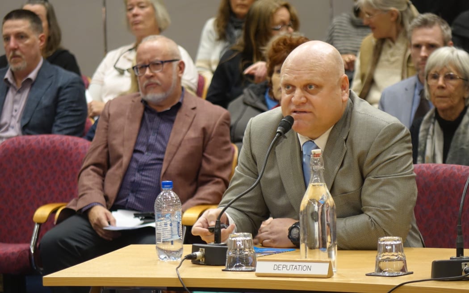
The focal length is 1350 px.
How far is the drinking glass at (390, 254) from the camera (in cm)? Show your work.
Opposite edges: (390, 236), (390, 276)
Actual span: about 9.8 cm
Span in pixels = 276 - 236 = 40 px
Distance from the camera = focal length * actual span / span in pixels = 1350 * 9.8 / 40 = 330.8 cm
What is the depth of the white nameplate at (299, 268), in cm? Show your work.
Opposite edges: (255, 267), (333, 269)
Actual span: about 18.8 cm
Span in pixels = sqrt((333 - 255)^2 + (269 - 267)^2) = 78 px
Distance from the camera = focal length * actual span / span in pixels = 1350 * 18.8 / 78 = 325.4 cm
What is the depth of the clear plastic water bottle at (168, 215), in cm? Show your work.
Opposite edges: (167, 180), (170, 261)
Actual span: about 24.5 cm
Span in pixels = sqrt((170 - 167)^2 + (261 - 180)^2) = 81 px
Distance from the camera = focal length * actual span / span in pixels = 1350 * 24.5 / 81 = 408.3 cm
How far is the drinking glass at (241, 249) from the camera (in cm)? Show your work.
Opposite edges: (239, 232), (239, 271)
Actual span: about 10.3 cm
Span in pixels = 271 - 232 = 39 px
Distance from the camera = focal length * actual span / span in pixels = 1350 * 10.3 / 39 = 356.5 cm
